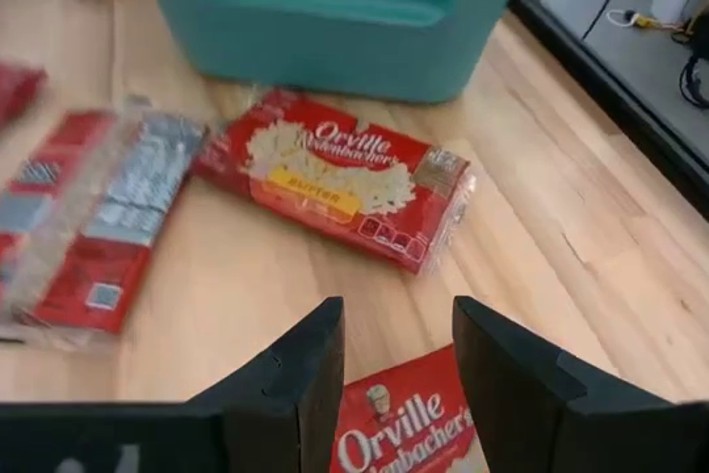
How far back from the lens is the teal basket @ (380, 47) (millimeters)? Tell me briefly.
The range from the camera to the teal basket @ (380, 47) is 292 mm.
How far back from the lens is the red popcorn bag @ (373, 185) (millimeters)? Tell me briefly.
The range from the camera to the red popcorn bag @ (373, 185) is 274 mm.
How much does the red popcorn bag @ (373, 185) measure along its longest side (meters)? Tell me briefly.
At full length, the red popcorn bag @ (373, 185) measures close to 0.171 m.
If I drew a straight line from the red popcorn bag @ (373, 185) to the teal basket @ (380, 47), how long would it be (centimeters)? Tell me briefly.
The red popcorn bag @ (373, 185) and the teal basket @ (380, 47) are 9.9 cm apart.
